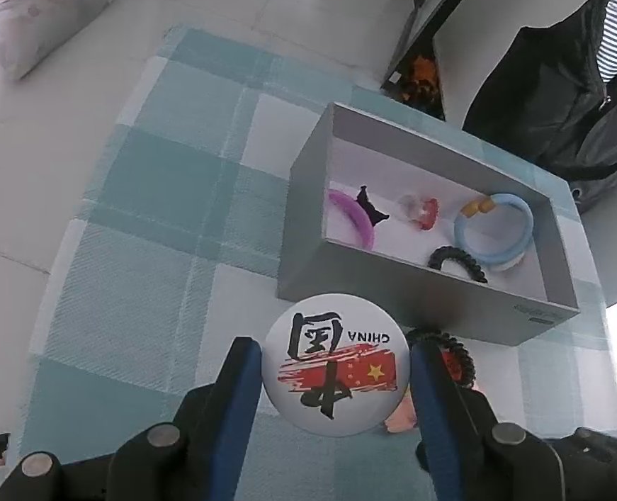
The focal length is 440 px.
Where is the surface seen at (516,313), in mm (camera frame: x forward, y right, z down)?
(238, 123, 38)

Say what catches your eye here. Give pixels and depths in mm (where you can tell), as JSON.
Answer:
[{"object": "light blue ring", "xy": [494, 227]}, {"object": "round white badge", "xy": [335, 373], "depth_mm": 116}, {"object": "bench", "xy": [164, 216], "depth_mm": 232}, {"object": "grey open box", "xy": [425, 308], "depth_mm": 238}, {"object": "pink band", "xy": [354, 216]}]

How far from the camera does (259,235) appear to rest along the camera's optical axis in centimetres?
25.1

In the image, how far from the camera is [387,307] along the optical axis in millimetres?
239

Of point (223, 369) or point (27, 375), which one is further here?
point (27, 375)

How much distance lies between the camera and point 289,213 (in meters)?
0.257

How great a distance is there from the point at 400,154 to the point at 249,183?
97mm

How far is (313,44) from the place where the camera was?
1108 millimetres

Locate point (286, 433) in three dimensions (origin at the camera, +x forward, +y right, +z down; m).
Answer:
(0.201, -0.012, 0.090)

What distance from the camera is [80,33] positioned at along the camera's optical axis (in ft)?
2.658

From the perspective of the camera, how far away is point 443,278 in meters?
0.207

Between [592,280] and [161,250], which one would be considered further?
[592,280]

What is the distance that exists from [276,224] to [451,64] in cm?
107.0

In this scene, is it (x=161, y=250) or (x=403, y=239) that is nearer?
(x=161, y=250)

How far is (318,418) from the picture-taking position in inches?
4.45

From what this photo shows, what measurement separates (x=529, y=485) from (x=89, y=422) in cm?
17.6

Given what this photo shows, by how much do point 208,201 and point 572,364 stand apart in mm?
303

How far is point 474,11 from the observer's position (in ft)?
3.386
